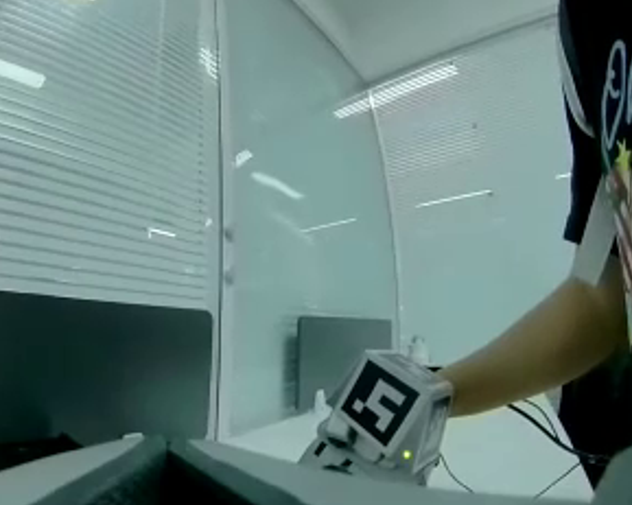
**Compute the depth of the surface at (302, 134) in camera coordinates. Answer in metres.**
~1.09 m

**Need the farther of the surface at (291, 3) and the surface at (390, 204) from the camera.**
the surface at (390, 204)

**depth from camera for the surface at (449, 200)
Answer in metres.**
~1.72 m

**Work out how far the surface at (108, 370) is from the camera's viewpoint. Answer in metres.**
~0.36 m

